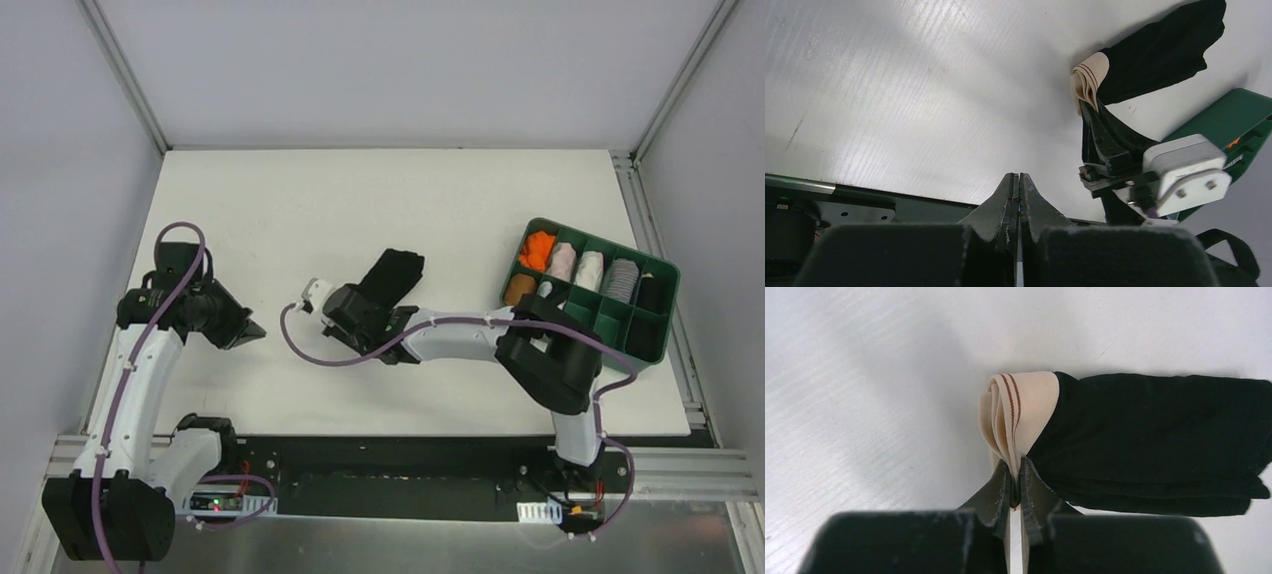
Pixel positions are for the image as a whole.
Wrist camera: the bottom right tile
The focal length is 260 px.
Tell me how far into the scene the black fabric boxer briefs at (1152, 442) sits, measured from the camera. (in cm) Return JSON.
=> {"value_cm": 16.8}
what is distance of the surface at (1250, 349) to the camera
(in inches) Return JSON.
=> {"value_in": 7.9}
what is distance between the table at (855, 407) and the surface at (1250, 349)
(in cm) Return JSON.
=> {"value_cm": 28.2}
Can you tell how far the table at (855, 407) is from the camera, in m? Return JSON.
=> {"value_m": 0.129}
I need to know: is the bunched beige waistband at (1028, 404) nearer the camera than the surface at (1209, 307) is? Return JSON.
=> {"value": true}
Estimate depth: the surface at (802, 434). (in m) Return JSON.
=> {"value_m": 0.125}
